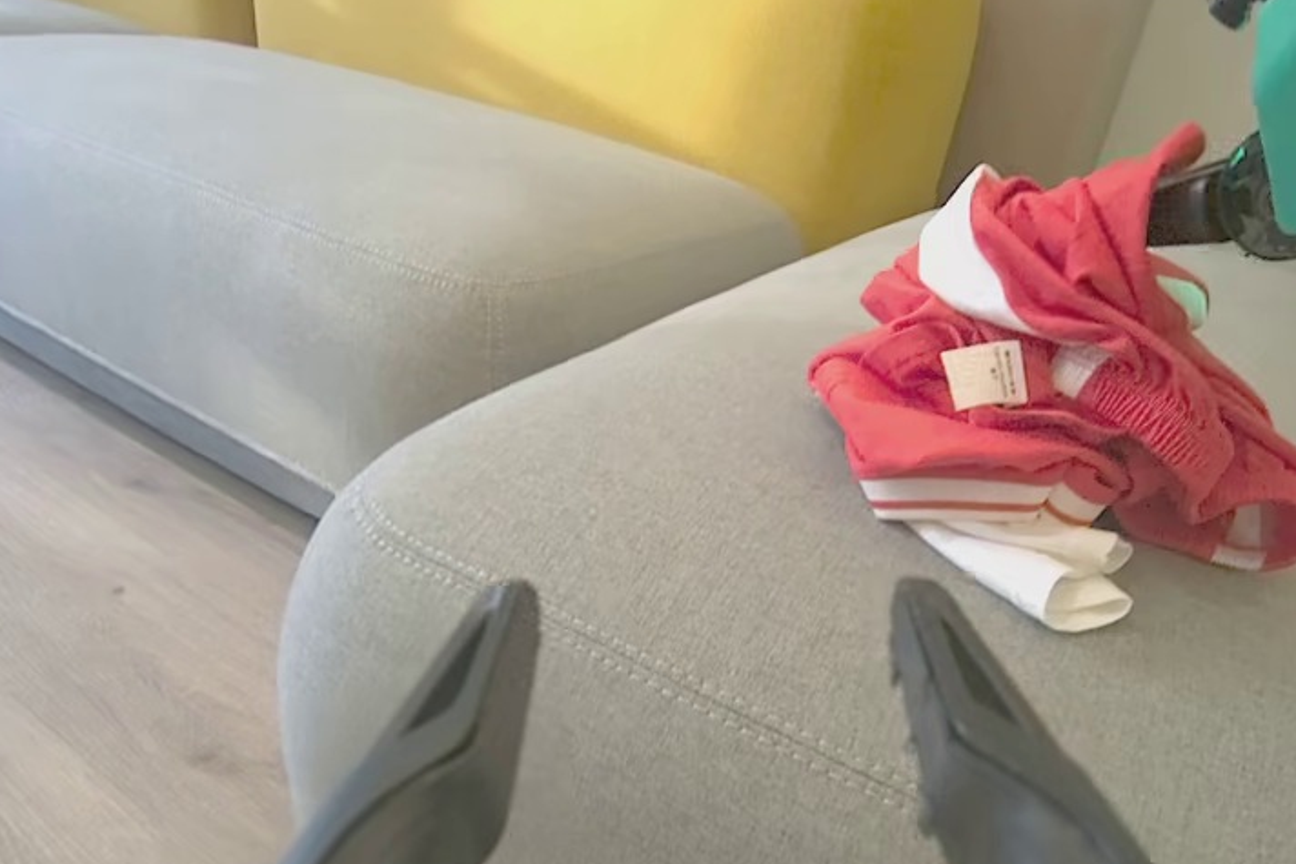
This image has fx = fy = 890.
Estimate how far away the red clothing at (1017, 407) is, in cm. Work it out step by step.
True span ≈ 14.1 cm
Edge pixels: (850, 465), (1201, 344)
Span in pixels = sqrt((1201 - 850)^2 + (465 - 344)^2) = 371 px
Depth = focal length * true span / span in pixels = 890 * 14.1 / 371 = 33.8 cm
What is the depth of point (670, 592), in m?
0.349
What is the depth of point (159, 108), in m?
0.887
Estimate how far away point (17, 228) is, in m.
0.903
